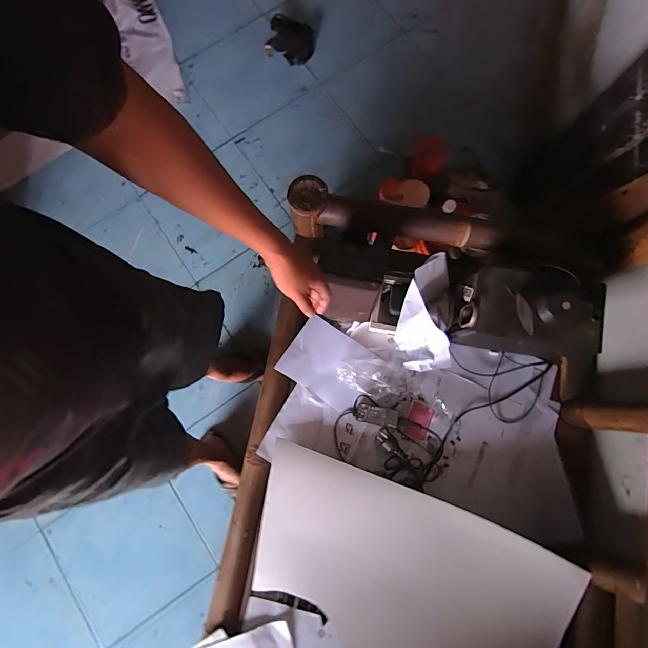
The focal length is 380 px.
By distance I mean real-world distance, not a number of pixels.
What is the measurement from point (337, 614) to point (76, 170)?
153.4 cm

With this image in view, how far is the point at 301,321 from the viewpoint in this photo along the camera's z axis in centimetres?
91.2

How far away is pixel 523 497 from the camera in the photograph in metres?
0.805

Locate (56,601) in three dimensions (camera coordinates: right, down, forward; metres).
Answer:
(-0.781, 0.807, 1.113)

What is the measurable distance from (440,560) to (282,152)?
132.6cm

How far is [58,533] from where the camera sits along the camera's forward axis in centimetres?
114.3

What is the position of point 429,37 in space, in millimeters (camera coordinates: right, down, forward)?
(402, -1095, 1458)

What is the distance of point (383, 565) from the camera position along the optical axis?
780 millimetres

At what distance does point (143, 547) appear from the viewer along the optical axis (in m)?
1.162

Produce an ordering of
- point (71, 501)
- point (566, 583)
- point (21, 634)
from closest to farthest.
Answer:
1. point (71, 501)
2. point (566, 583)
3. point (21, 634)

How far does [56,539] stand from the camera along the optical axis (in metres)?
1.140

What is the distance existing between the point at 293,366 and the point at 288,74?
46.98 inches

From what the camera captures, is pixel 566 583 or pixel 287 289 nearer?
pixel 287 289

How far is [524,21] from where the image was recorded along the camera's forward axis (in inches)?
53.99

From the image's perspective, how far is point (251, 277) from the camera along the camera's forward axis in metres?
1.302

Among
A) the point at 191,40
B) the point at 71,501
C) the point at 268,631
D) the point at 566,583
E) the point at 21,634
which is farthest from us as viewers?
the point at 191,40

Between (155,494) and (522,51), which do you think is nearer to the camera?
(155,494)

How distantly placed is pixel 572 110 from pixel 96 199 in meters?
1.576

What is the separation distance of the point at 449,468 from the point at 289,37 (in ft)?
5.174

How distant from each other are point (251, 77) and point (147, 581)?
1.780 metres

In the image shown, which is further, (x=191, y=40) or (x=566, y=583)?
(x=191, y=40)

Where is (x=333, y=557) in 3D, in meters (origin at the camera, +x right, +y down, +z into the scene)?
(0.021, 0.486, 0.796)

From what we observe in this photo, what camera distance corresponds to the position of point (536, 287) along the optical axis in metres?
0.692
